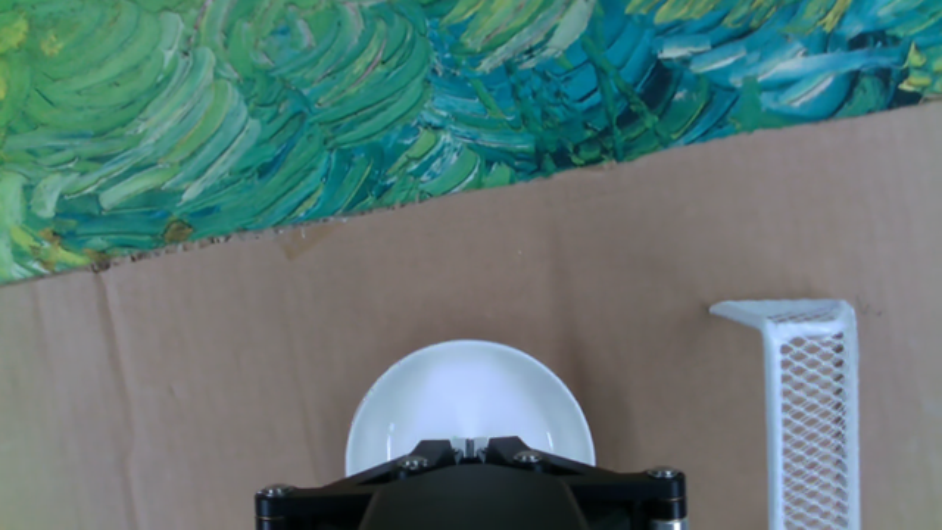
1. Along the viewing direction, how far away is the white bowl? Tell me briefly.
About 28.3 cm from the camera.
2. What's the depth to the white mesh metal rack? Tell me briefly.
27.9 cm.
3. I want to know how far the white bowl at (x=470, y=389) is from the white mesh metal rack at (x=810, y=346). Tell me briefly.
Looks like 14.4 cm.
